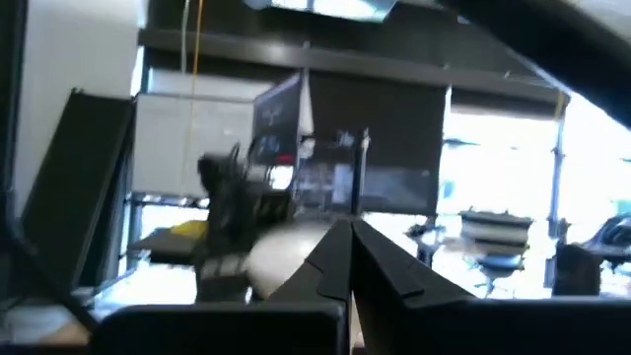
> From where the camera stands, is point x=543, y=184 or point x=259, y=209 closer?
point x=259, y=209
> From where the camera stands, is point x=431, y=130 or point x=119, y=151 closer?
point x=119, y=151
> From where the camera stands, is point x=93, y=184 or point x=560, y=175 closer?
point x=93, y=184
